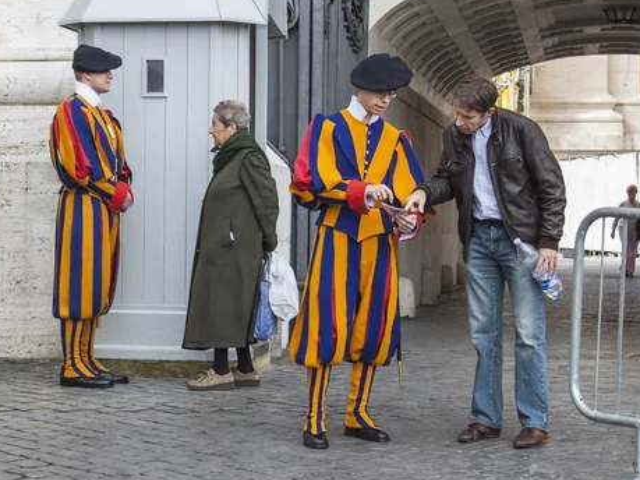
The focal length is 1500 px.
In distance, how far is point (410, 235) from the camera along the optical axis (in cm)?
663

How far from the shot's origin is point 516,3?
54.6ft

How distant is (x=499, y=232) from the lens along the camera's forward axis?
22.4 ft

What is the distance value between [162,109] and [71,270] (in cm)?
133

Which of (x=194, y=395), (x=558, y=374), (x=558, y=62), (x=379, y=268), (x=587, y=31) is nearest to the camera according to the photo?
(x=379, y=268)

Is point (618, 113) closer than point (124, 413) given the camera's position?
No

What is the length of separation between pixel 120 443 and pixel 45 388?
1682 millimetres

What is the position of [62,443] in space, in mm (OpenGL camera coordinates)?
(-1127, -886, -6561)

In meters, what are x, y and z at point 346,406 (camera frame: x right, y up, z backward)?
(0.14, -0.87, -7.85)

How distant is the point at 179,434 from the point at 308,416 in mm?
637

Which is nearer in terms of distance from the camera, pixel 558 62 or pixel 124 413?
pixel 124 413

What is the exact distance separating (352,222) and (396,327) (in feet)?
1.78

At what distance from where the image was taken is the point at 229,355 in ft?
29.4

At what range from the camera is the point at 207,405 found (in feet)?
25.4

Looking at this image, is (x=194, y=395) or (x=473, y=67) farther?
(x=473, y=67)

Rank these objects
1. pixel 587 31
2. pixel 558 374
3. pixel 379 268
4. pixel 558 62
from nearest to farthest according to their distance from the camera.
pixel 379 268 < pixel 558 374 < pixel 587 31 < pixel 558 62

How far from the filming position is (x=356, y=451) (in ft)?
21.6

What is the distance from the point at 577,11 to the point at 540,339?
12.1 m

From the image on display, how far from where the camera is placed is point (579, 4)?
17.7 m

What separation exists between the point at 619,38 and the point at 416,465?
1590 centimetres

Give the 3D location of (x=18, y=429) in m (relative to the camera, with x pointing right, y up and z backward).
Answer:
(-1.38, -0.87, -6.88)

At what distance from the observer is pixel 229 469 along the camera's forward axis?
6091 millimetres

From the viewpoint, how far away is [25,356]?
9.34 m
